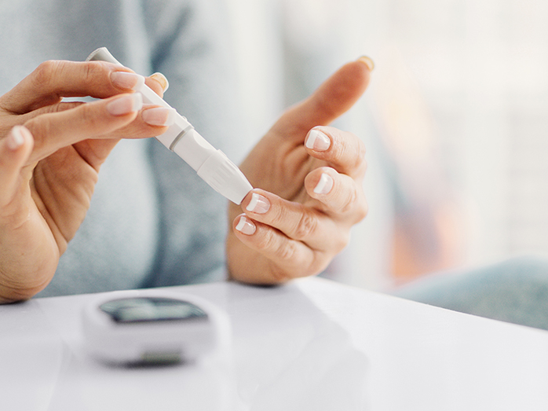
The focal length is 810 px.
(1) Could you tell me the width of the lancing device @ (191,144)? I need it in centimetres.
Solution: ~1.4 cm.
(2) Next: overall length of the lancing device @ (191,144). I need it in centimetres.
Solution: ~10.0 cm.
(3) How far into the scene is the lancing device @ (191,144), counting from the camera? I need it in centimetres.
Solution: ~38.7 cm.
